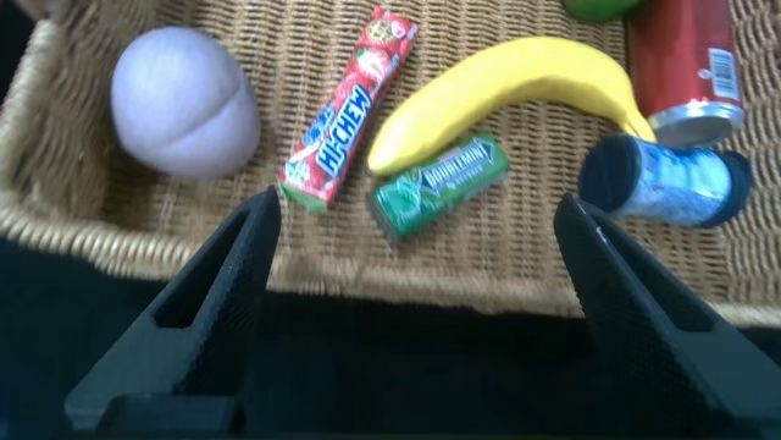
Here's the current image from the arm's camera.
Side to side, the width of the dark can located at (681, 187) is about 4 centimeters.
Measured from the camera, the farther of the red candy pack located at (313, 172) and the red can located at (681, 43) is the red can.
